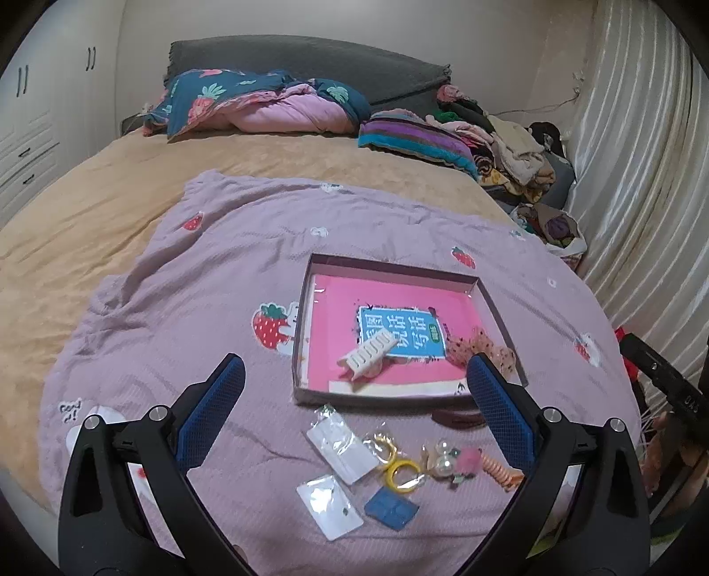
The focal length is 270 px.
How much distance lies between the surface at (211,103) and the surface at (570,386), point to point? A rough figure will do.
about 1.46 meters

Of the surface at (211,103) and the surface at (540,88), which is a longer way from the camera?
the surface at (540,88)

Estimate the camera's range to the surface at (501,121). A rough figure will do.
about 1.60 meters

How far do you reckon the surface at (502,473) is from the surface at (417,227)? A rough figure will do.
about 0.52 meters

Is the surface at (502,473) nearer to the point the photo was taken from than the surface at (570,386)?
yes

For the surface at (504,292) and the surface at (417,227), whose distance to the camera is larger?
the surface at (417,227)

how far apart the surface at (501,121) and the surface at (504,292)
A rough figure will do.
about 1.86 meters

